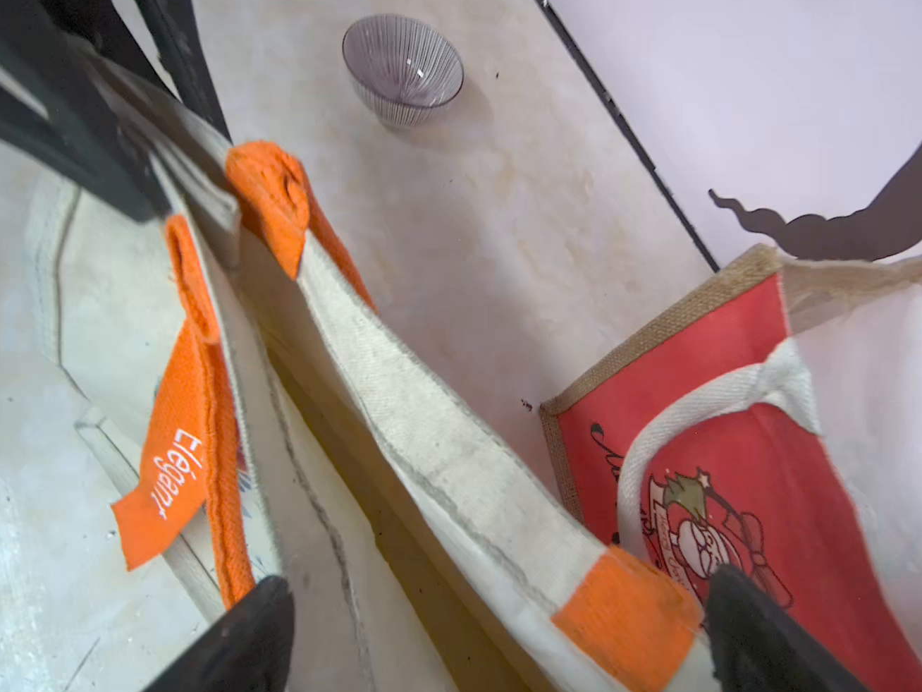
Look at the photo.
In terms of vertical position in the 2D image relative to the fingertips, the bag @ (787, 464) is further up.
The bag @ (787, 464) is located 17.4 cm from the end effector's fingertips.
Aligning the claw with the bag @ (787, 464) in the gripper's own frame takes 12.7 cm right and 5.8 cm down.
